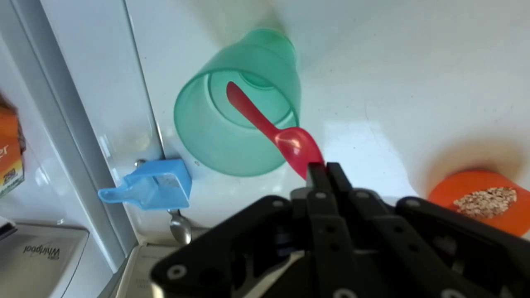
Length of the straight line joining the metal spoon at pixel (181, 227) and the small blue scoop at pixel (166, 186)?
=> roughly 8.5 centimetres
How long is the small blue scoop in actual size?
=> roughly 10.0 centimetres
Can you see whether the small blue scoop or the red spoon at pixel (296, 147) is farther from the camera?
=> the small blue scoop
